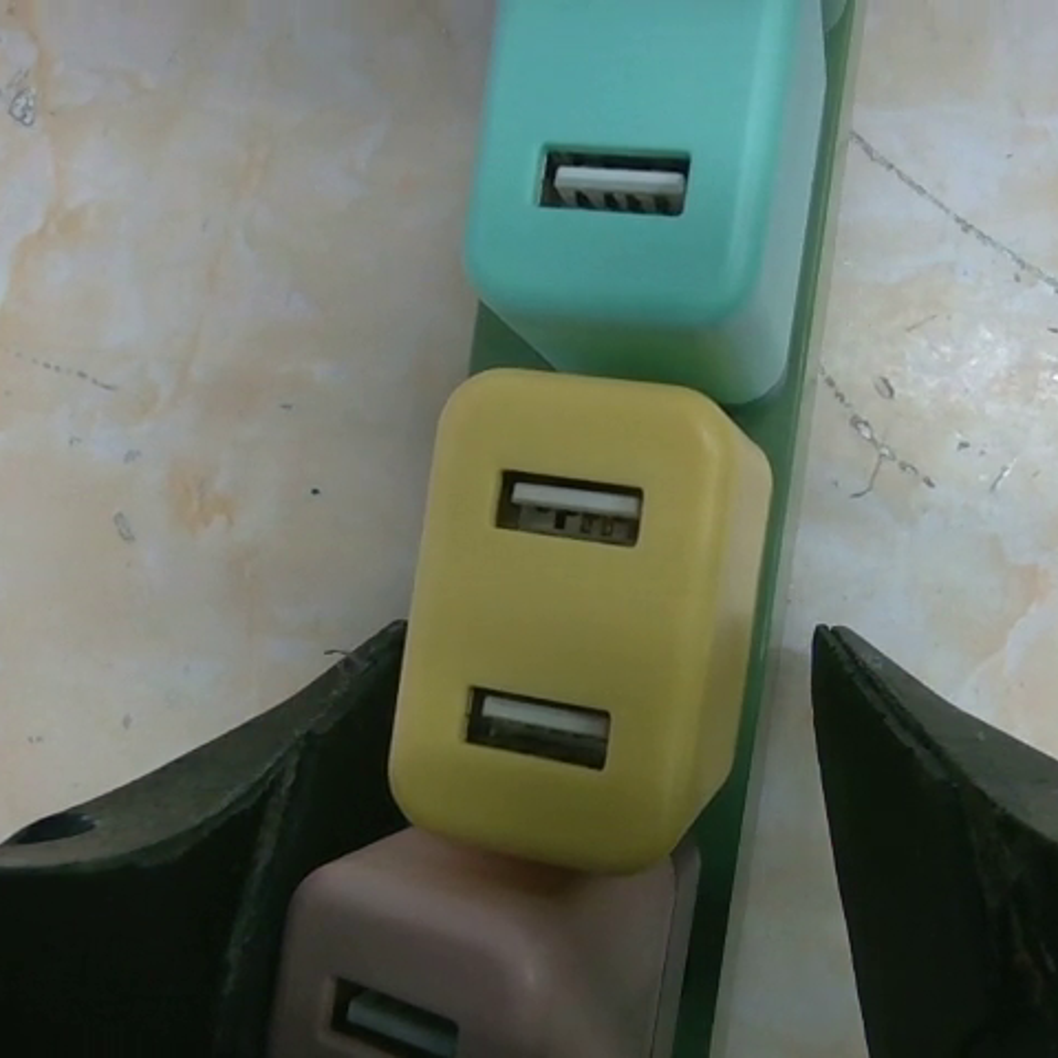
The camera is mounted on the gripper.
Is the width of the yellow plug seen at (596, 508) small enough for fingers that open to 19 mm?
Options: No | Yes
No
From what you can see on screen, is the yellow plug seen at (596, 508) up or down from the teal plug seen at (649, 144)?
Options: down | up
down
